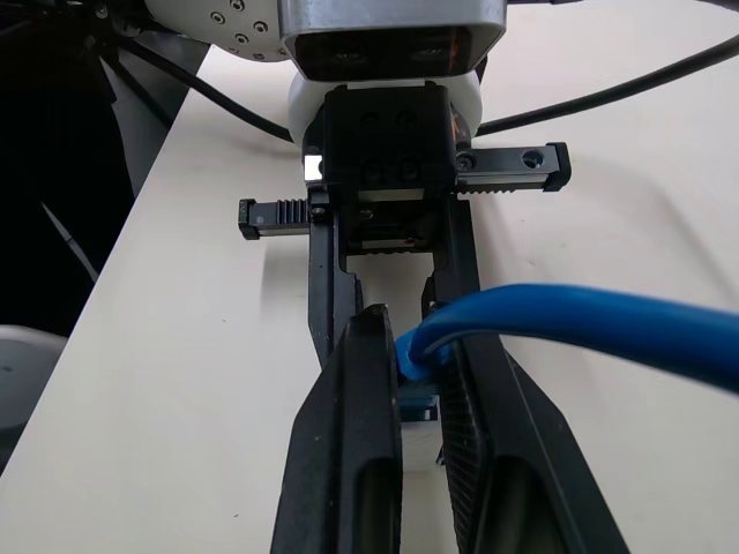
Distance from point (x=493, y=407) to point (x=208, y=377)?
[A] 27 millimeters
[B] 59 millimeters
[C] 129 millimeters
C
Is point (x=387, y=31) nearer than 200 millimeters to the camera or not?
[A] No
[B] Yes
B
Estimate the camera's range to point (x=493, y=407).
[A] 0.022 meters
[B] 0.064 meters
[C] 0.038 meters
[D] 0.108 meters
B
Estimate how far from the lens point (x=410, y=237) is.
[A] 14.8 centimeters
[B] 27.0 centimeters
A
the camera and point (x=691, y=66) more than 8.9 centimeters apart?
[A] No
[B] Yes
B
